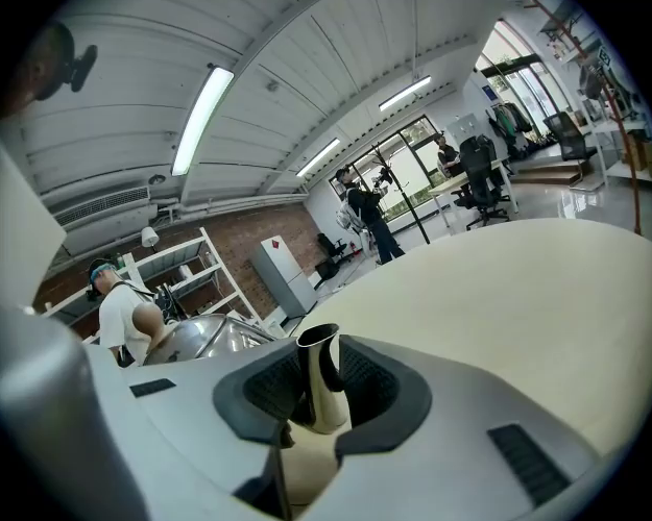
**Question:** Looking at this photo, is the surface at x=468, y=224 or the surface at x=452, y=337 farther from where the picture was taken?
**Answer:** The surface at x=468, y=224

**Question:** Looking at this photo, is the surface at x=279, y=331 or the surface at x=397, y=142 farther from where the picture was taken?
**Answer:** The surface at x=397, y=142

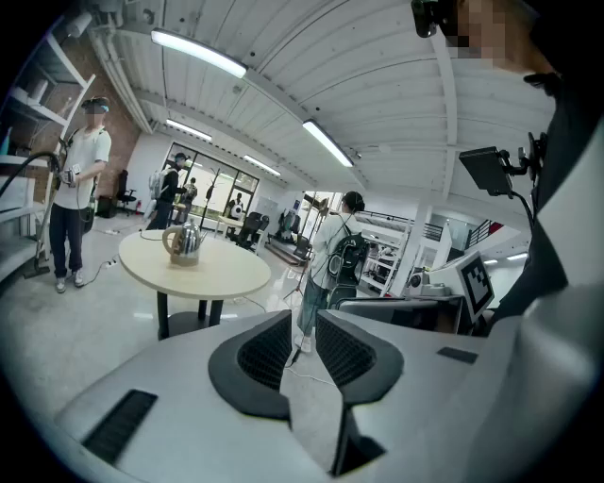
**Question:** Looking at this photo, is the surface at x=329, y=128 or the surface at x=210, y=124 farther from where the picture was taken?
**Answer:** The surface at x=210, y=124

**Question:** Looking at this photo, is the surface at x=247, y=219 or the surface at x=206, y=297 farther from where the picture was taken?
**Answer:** The surface at x=247, y=219

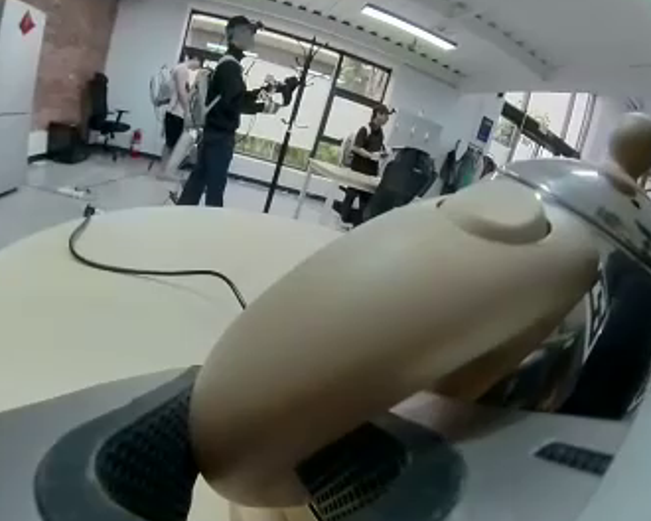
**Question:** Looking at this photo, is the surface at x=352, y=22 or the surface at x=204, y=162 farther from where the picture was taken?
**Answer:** The surface at x=352, y=22

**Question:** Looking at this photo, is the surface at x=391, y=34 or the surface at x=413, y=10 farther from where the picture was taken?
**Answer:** The surface at x=391, y=34

